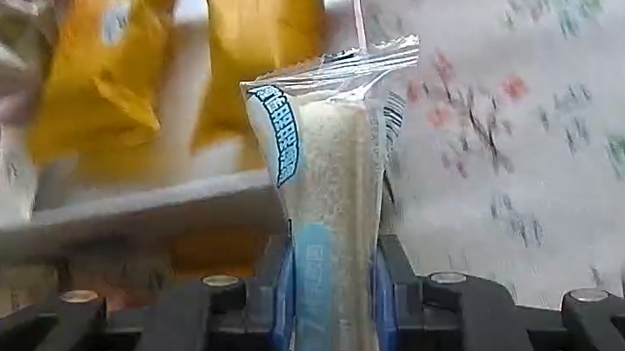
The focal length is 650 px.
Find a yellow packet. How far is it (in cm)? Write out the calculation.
Pixel: (267, 19)
Opposite edges: (208, 37), (324, 44)
Apparent size = √((324 − 208)² + (44 − 37)²) = 116 px
Physical size ≈ 4.8 cm
Depth = focal length × physical size / apparent size = 650 × 4.8 / 116 = 26.9 cm
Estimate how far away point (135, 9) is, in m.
0.291
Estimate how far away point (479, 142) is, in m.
0.264
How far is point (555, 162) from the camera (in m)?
0.252
